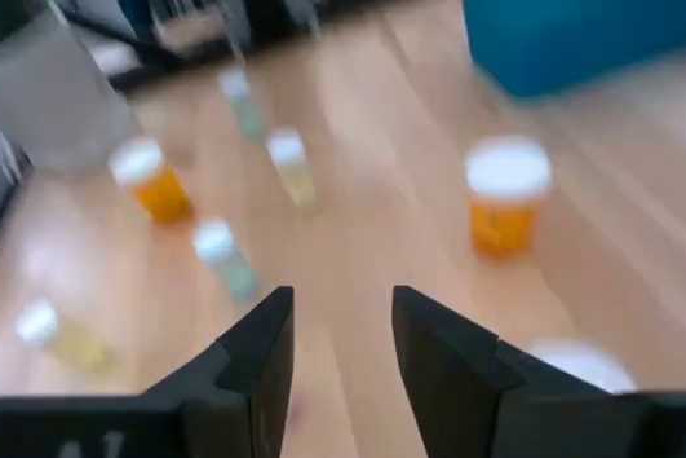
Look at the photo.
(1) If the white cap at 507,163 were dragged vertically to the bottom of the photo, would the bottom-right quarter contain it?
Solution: yes
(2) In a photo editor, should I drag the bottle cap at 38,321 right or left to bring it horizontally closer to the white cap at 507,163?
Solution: right
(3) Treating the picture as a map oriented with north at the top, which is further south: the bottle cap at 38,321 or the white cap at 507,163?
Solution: the bottle cap
